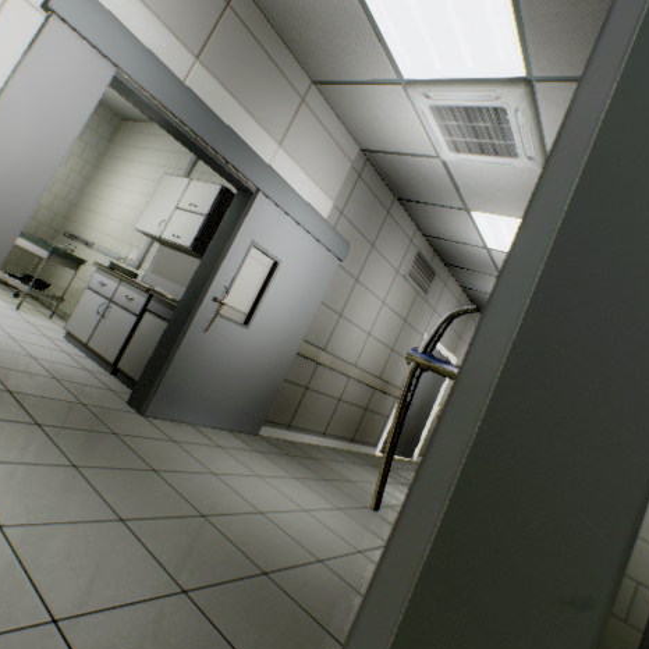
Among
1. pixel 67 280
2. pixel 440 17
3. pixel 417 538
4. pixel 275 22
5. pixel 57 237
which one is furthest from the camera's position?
pixel 57 237

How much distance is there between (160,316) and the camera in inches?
175

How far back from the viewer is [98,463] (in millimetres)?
2560

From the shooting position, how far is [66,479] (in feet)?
7.33

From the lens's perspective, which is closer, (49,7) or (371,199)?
(49,7)

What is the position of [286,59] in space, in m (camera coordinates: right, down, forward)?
(-0.33, -2.30, 3.75)

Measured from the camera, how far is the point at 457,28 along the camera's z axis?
2712 mm

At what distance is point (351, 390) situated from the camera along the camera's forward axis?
6264 millimetres

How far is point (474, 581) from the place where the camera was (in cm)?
64

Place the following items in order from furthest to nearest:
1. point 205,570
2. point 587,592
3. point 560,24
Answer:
1. point 560,24
2. point 205,570
3. point 587,592

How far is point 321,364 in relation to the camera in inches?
214

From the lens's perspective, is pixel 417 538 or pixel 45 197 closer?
pixel 417 538

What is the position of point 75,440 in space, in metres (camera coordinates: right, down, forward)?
(-1.45, 0.67, 2.72)

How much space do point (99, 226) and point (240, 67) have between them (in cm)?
443

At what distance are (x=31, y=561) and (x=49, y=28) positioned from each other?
2.64 meters

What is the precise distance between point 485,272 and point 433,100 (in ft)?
12.5

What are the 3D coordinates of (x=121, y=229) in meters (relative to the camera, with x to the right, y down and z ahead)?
(-2.92, -1.40, 6.52)

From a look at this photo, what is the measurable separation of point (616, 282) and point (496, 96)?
9.74 ft

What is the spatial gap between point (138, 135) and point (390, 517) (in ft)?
22.2

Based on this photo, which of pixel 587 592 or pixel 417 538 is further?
pixel 417 538

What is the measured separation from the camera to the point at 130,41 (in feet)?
8.96

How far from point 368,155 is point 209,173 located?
7.31ft

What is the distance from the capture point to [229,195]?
196 inches
